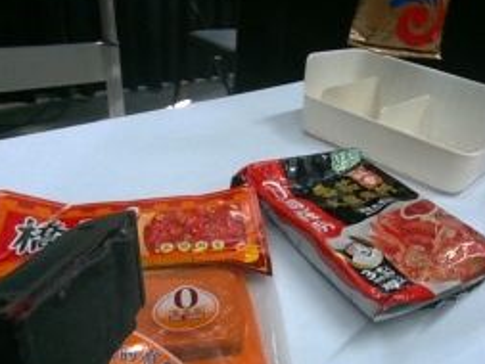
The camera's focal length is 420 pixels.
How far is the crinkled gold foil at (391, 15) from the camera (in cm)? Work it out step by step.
Physical span ~ 8.9 cm
Edges: (357, 10), (444, 25)
Span in the image = sqrt((444 - 357)**2 + (25 - 10)**2) = 88 px
Depth = focal length * physical span / span in the image = 420 * 8.9 / 88 = 42.5 cm
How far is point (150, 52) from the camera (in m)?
2.328
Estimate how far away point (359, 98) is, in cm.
54.8
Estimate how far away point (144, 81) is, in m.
2.391
